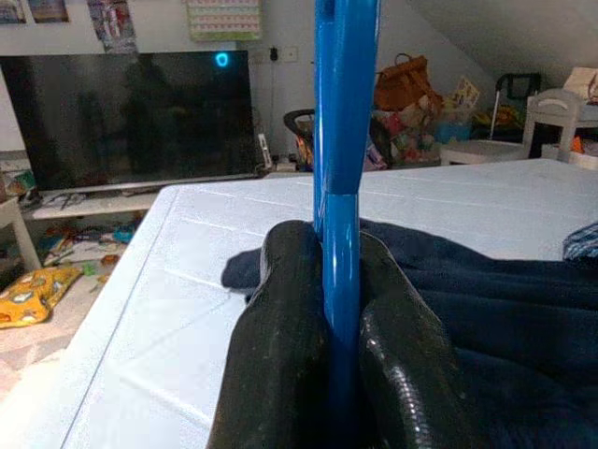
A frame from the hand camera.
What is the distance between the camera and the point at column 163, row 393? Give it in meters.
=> 0.24 meters.
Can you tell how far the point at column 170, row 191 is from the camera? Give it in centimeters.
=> 68 centimeters.
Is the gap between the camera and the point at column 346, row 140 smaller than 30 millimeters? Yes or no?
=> No.
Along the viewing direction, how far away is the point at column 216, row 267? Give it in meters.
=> 0.40 meters.
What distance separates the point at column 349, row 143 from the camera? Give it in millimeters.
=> 65 millimeters.
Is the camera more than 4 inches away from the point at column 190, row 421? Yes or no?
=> Yes.
